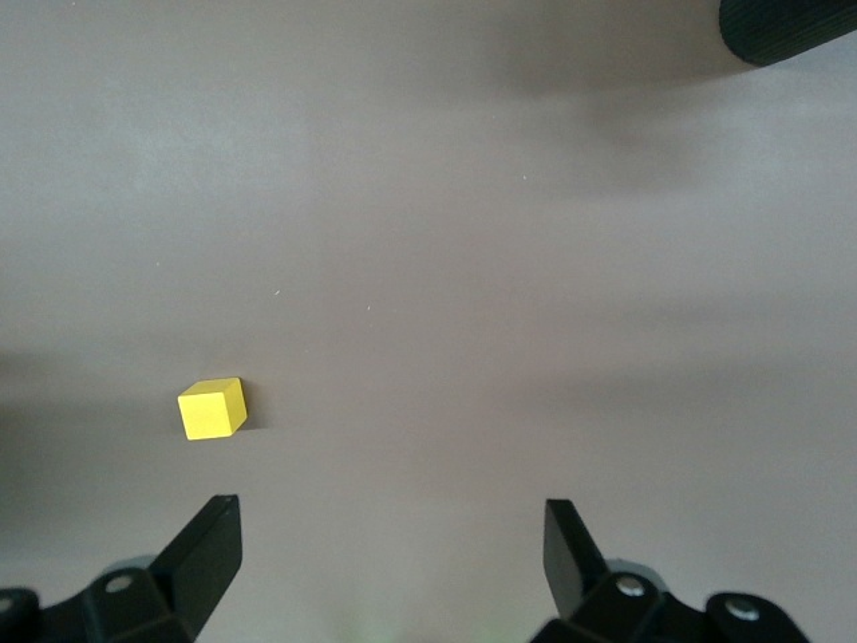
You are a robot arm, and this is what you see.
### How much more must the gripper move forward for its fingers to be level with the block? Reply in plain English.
I'd say 36.5cm.

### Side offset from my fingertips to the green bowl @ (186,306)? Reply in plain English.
I can't see the green bowl here.

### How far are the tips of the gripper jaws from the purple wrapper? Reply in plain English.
I don't see the purple wrapper anywhere in the frame.

